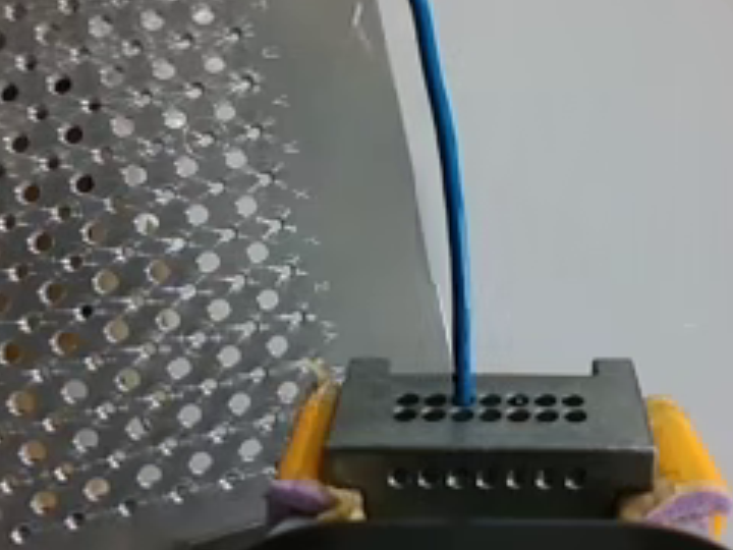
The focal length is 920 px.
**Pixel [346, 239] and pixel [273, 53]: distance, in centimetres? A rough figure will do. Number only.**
8

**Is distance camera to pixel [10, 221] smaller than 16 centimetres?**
No

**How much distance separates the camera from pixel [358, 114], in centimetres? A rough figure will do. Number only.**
40

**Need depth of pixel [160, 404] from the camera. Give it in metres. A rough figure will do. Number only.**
0.38

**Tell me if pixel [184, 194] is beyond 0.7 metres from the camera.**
No

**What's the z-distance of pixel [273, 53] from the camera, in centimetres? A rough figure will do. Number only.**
39

